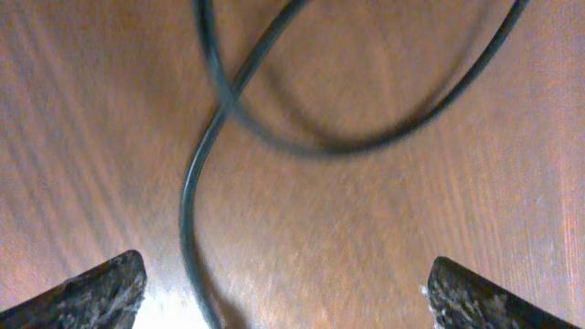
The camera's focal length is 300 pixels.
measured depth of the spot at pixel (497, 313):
6.6cm
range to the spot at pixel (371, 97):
15.1cm
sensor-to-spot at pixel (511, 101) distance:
17.6cm
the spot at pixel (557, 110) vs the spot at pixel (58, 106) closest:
the spot at pixel (58, 106)
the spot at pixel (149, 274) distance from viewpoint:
13.9cm
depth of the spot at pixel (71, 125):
11.8cm
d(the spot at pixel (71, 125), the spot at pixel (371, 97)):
13.4cm
